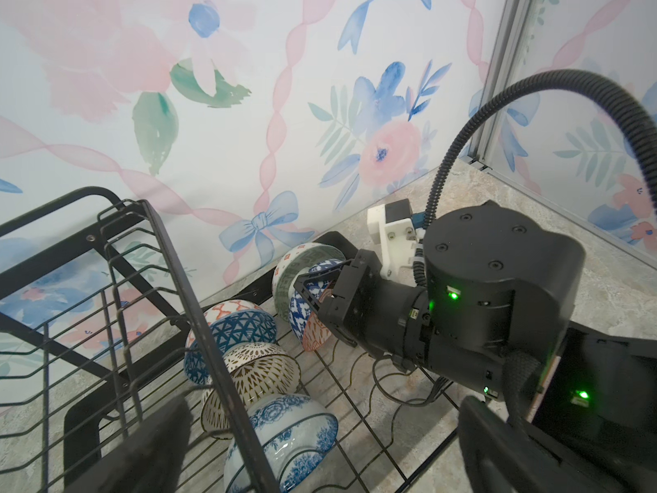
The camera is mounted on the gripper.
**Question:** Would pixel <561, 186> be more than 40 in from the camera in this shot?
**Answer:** No.

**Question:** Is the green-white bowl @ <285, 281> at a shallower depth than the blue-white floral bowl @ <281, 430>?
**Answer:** No.

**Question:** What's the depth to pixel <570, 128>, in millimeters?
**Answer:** Approximately 487 mm.

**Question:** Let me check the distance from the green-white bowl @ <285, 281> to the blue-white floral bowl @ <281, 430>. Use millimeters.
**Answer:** About 160 mm, straight-line.

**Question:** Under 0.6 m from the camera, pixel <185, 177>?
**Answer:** Yes.

